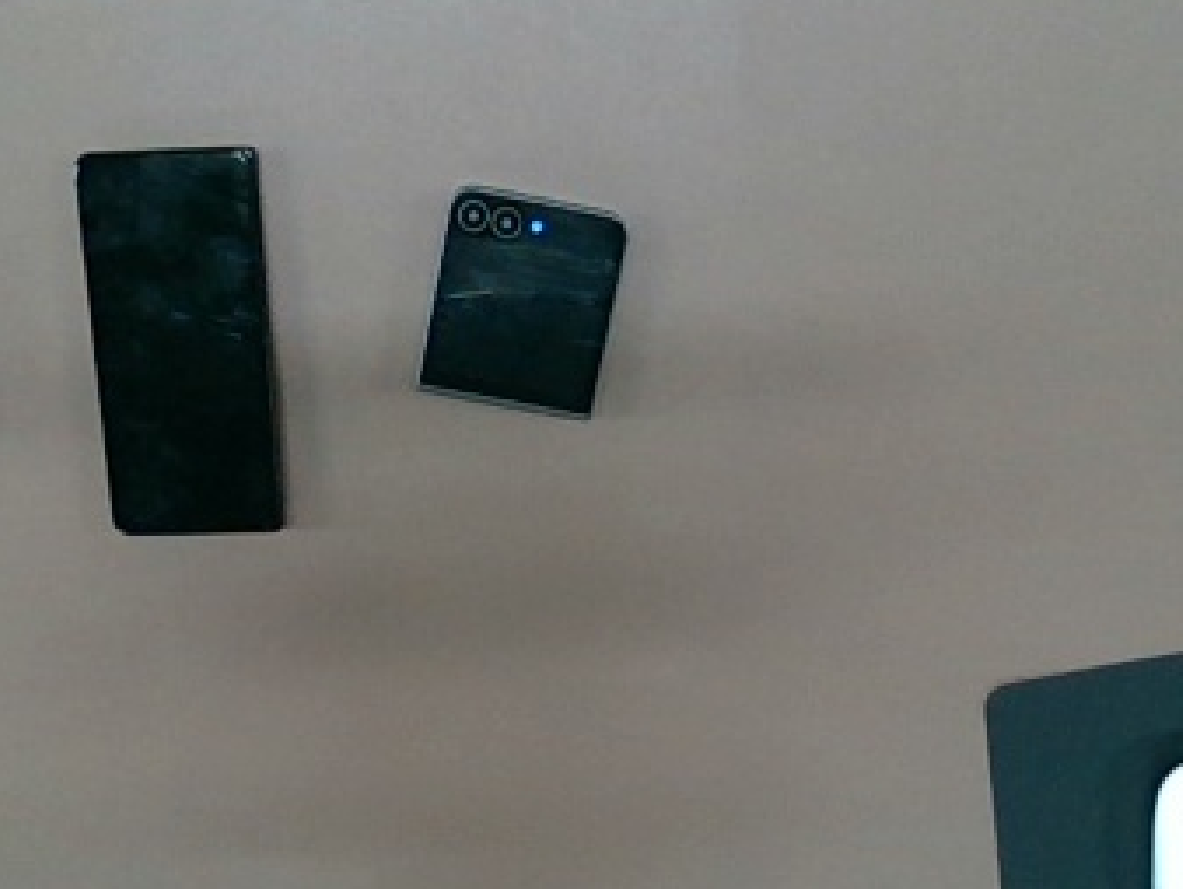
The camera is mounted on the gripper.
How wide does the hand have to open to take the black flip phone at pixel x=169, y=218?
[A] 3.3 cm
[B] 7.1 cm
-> [B]
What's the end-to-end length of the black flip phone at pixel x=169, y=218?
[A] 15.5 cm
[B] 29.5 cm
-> [A]
